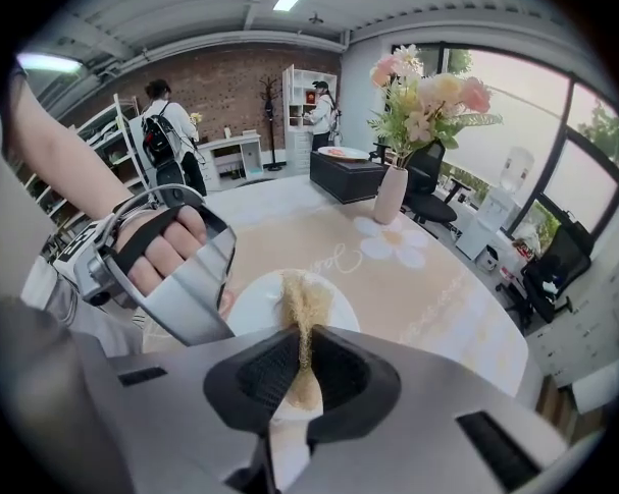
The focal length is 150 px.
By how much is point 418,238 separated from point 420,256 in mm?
57

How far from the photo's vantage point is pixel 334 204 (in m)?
0.391

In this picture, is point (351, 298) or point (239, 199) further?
point (239, 199)

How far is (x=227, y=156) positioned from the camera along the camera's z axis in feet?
7.627

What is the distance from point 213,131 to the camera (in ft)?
6.731

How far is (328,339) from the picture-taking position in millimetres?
84

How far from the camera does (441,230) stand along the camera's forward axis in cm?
155.0

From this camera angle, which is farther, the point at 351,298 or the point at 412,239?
the point at 412,239

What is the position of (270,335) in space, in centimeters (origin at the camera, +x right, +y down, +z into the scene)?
(-2.5, 5.7, 8.9)

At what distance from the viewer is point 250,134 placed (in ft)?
7.211

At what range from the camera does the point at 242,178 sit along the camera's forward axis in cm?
253.3

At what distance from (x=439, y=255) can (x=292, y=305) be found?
0.330 m

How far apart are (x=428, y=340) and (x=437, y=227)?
2059mm

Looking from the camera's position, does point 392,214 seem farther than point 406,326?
Yes

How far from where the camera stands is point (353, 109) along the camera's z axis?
2.280 meters

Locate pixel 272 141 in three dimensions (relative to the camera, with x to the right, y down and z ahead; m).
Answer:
(-0.686, -2.003, 2.535)

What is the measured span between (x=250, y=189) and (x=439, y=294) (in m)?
0.533

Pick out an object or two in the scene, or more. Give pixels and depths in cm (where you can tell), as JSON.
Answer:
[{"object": "scrubber", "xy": [304, 291], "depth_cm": 11.2}, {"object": "plate", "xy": [254, 305]}]
